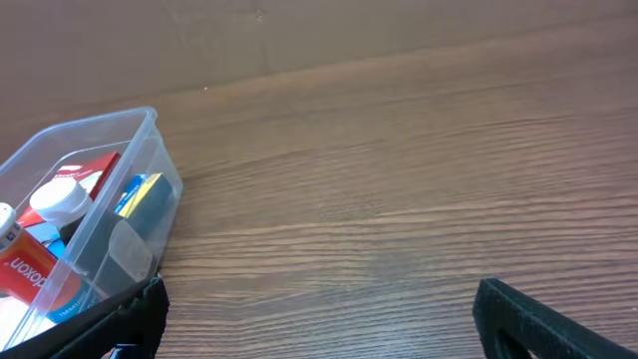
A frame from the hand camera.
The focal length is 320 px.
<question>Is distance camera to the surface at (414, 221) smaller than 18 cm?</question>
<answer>No.</answer>
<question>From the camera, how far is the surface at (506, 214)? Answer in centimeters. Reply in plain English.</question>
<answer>Measured from the camera, the surface at (506, 214) is 28.2 cm away.</answer>
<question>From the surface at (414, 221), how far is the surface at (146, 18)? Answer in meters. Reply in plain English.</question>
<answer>distance from the surface at (414, 221) to the surface at (146, 18) is roughly 0.544 m</answer>
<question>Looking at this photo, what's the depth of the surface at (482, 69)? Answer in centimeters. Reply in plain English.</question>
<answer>The distance between the lens and the surface at (482, 69) is 48.1 cm.</answer>
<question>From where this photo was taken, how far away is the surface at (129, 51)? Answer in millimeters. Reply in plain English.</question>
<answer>Relative to the camera, the surface at (129, 51) sits at a depth of 575 mm.</answer>
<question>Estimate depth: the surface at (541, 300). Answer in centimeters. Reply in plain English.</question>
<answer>Relative to the camera, the surface at (541, 300) sits at a depth of 22.4 cm.</answer>
